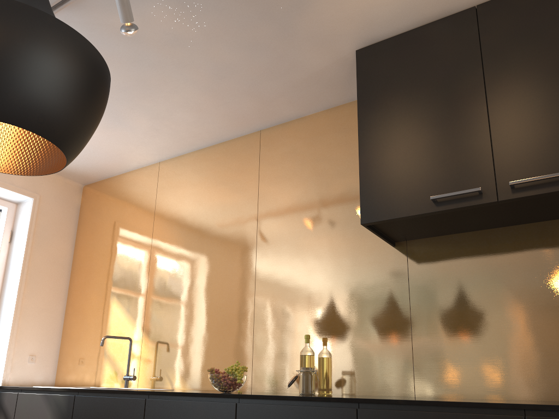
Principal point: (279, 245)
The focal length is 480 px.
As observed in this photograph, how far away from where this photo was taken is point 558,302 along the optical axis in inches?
91.2

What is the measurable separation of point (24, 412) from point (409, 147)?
117 inches

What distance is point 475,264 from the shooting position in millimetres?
2570

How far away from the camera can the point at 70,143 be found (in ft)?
3.46

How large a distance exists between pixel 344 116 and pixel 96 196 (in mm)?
2593

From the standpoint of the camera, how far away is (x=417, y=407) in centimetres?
189

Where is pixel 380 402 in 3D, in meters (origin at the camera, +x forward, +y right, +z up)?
(1.95, 0.41, -0.64)

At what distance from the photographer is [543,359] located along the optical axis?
229 centimetres

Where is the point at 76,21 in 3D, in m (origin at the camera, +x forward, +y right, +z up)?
(2.59, -1.09, 1.21)

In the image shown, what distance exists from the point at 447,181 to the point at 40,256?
358 centimetres

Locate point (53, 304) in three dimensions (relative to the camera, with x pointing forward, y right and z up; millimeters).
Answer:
(4340, -2029, -525)

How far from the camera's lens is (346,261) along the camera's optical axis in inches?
118

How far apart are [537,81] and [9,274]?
4187 mm

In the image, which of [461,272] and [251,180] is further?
[251,180]

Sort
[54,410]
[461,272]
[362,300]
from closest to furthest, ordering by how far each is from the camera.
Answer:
[461,272] → [362,300] → [54,410]

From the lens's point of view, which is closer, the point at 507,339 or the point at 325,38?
the point at 507,339

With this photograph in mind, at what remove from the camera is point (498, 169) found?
7.08 feet

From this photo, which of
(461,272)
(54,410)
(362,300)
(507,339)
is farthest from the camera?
(54,410)

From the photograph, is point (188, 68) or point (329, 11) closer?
point (329, 11)

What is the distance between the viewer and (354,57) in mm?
2824

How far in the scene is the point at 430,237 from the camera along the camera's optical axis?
2.73 m

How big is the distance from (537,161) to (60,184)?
4.04 meters

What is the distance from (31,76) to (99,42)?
2.06m
